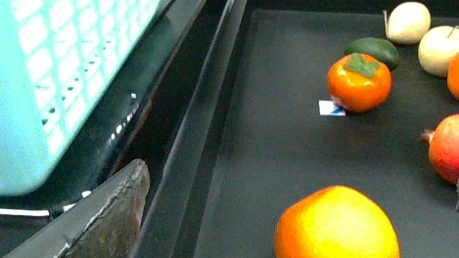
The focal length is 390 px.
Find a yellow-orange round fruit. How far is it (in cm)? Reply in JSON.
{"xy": [337, 237], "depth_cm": 28.5}
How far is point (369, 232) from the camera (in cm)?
29.1
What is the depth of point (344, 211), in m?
0.305
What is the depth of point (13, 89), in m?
0.158
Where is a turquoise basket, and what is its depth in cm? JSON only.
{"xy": [44, 2], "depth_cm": 18.3}
